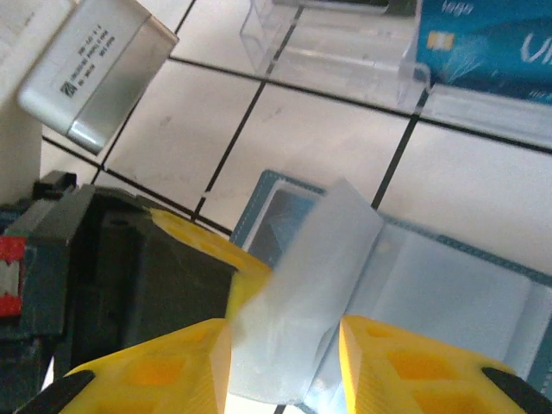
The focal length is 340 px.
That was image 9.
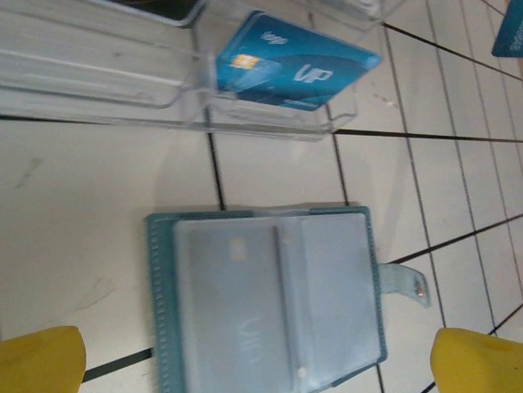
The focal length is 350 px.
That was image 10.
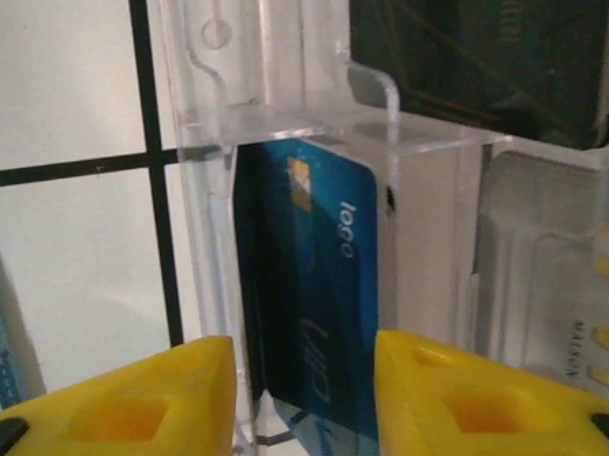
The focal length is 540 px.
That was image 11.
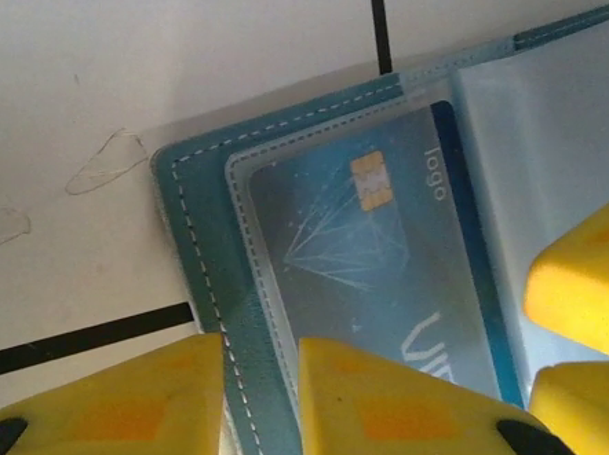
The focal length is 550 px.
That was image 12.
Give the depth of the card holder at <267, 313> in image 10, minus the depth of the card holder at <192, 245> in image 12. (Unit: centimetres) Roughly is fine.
8 cm.
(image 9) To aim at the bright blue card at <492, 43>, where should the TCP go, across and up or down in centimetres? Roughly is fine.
9 cm to the right / 7 cm up.
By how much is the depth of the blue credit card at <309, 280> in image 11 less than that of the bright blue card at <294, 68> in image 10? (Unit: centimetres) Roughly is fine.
5 cm.
